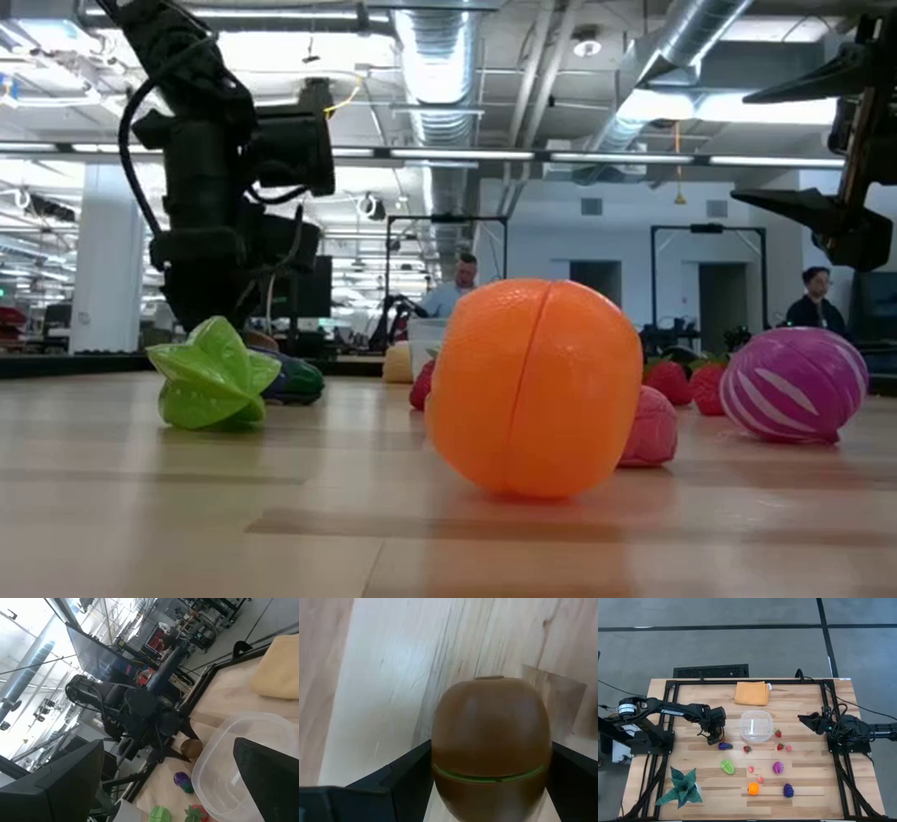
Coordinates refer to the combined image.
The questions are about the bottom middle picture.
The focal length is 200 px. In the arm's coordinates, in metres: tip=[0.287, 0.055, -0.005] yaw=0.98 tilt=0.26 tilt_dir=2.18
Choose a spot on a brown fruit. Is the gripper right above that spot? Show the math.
Brown fruit: pixel (490, 744)
Spot straight below the gripper: (485, 747)
Offset right in the picture ~ -0.005 m (measured in the arm's xy plane; from this camera angle, the point appears right of the landing spot)
Offset up in the picture ~ 0.012 m
Picture right, in the arm's axes = (cos(yaw), sin(yaw)) = (cos(0.98), sin(0.98)) = (0.557, 0.830)
Picture up, in the arm's axes = (-sin(yaw), cos(yaw)) = (-0.830, 0.557)
Move = offset right * picture right + offset up * picture up = -0.005 * (0.557, 0.830) + 0.012 * (-0.830, 0.557) = (-0.013, 0.003) m
Goal = tip + move = (0.287, 0.055) + (-0.013, 0.003) = (0.274, 0.058) m
Length of the move = sqrt((-0.013)**2 + 0.003**2) = 0.013 m
Lined up (within 0.02 m)? 0.013 < 0.02, so yes
